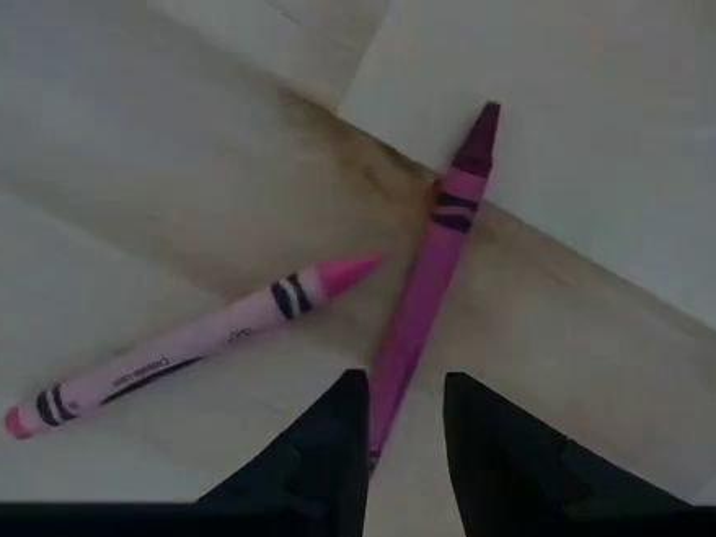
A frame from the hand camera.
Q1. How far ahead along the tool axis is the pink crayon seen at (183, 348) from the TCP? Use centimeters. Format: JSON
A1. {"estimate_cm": 0.9}

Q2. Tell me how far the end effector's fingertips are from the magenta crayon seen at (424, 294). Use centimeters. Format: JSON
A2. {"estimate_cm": 2.0}

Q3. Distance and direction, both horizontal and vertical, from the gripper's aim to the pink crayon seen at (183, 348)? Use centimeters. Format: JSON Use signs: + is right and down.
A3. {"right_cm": -4.9, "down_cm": -0.4}

